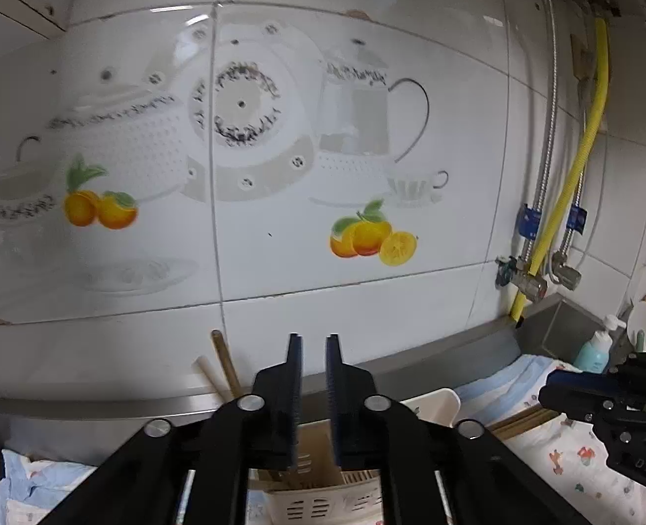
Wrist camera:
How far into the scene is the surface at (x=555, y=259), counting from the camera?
40.9 centimetres.

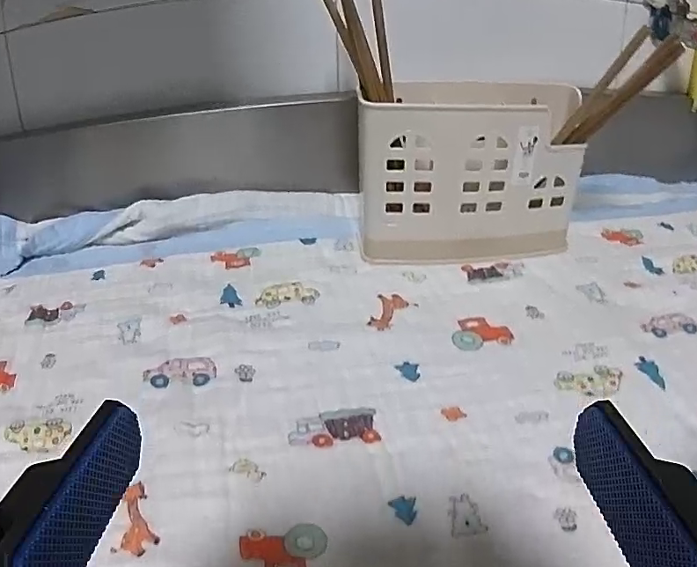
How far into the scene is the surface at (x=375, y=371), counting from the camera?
36.1 centimetres.

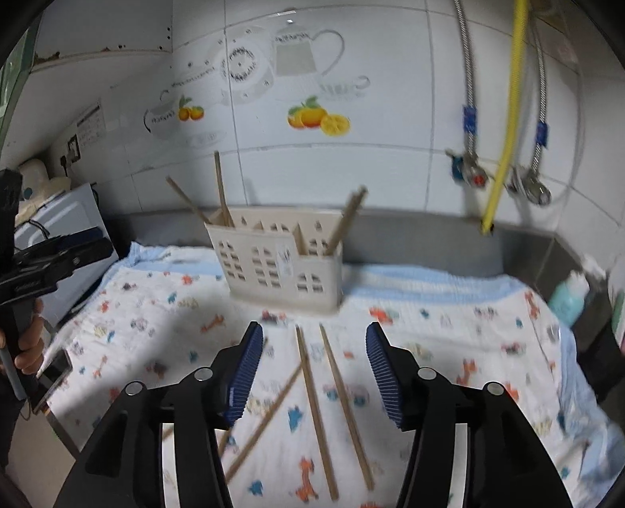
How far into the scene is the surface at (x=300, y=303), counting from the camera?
36.2 centimetres.

